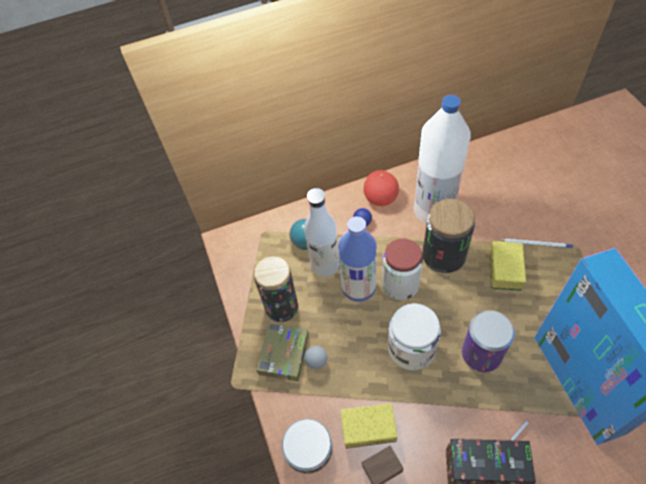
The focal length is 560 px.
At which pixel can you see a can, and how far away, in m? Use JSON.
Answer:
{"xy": [307, 446], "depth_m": 0.931}

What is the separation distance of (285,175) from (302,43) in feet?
1.23

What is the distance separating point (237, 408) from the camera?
1771 mm

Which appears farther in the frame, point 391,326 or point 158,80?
point 158,80

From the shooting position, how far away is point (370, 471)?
0.91m

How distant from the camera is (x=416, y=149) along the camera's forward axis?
4.964 feet

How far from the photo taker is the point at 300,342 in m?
1.04

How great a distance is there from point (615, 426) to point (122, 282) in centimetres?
169.8

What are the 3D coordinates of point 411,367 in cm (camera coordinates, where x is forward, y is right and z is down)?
(100.8, 16.0, 22.7)

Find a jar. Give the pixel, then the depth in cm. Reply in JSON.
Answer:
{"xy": [402, 268], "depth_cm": 100.6}

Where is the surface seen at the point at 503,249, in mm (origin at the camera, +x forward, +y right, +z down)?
(1110, 358, 15)

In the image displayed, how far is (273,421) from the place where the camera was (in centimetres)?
99.3

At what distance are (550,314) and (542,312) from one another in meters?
0.12

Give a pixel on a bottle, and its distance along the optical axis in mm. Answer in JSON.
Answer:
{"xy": [441, 157], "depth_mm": 1025}

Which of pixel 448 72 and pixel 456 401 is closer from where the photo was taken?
pixel 456 401

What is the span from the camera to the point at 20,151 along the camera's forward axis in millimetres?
2478

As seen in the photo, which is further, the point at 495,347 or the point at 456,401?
the point at 456,401

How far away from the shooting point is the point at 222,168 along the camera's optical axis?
1.30 m

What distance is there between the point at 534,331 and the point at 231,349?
111.1 cm

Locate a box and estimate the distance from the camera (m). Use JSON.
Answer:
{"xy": [601, 345], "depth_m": 0.826}

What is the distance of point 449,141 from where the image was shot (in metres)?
1.00
